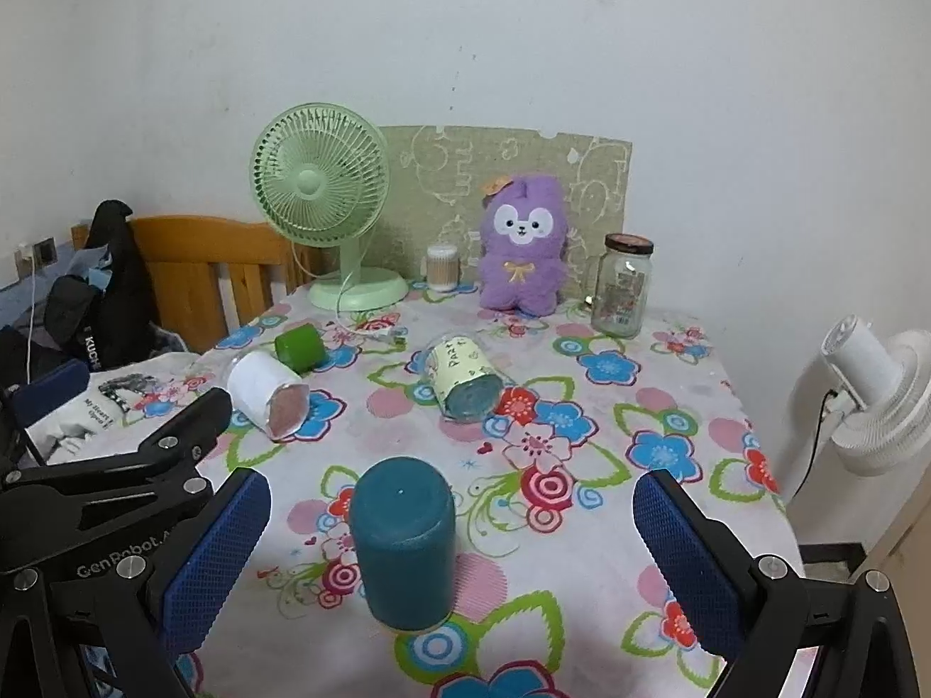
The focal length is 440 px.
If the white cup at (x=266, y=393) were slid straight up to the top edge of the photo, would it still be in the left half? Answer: yes
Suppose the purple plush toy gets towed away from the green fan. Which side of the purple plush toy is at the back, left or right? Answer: left
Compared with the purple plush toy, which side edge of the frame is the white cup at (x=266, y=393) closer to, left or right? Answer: left
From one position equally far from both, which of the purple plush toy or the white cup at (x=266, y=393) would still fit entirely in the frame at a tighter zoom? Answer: the white cup
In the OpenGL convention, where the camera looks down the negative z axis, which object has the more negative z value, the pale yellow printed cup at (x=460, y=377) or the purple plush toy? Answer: the purple plush toy
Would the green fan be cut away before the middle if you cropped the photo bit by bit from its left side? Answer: yes
